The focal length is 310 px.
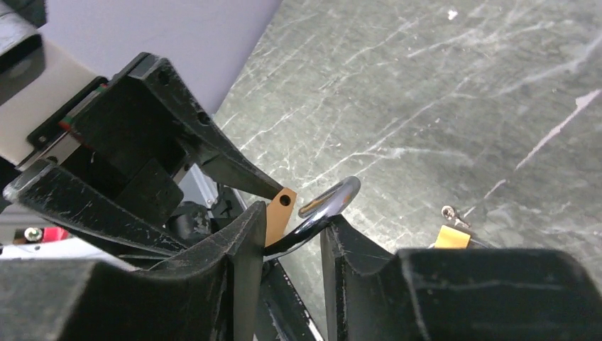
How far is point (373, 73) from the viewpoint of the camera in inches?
17.54

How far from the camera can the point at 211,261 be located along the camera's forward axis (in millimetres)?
78

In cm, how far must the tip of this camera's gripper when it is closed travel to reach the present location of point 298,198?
35.6

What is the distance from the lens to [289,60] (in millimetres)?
562

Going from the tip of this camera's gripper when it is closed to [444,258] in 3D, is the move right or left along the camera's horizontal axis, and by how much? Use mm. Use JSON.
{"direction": "right", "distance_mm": 21}

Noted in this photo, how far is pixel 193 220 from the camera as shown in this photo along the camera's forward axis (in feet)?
1.547

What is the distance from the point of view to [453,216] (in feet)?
1.155

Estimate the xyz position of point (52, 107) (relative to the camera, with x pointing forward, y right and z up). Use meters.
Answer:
(0.151, -0.126, 0.030)

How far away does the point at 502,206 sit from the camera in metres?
0.323

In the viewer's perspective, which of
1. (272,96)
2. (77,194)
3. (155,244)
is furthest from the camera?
(272,96)

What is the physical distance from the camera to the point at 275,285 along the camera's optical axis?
1.666 feet

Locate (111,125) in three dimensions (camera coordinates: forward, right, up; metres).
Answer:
(0.167, -0.107, 0.024)

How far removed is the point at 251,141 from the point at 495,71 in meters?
0.413

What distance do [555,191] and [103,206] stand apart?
0.374m

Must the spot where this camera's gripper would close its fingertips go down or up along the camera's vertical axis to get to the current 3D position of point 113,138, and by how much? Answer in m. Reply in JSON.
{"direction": "up", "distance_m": 0.036}

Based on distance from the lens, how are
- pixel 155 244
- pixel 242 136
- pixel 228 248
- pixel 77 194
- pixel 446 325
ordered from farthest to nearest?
pixel 242 136, pixel 155 244, pixel 77 194, pixel 228 248, pixel 446 325

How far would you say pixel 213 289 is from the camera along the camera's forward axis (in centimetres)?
6.2

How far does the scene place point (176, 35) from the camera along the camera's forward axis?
56.4cm

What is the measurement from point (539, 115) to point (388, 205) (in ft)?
0.625

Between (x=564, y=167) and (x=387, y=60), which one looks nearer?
(x=564, y=167)

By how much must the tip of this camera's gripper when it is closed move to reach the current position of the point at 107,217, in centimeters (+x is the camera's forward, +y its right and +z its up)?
(0.5, -9.5, -0.6)

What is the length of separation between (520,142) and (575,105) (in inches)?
2.20

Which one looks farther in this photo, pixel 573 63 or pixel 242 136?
pixel 242 136

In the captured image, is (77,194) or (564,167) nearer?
(77,194)

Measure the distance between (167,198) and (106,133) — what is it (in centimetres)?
6.4

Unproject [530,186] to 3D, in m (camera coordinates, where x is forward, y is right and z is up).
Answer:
(0.310, 0.228, -0.018)

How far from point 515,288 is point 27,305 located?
0.165 feet
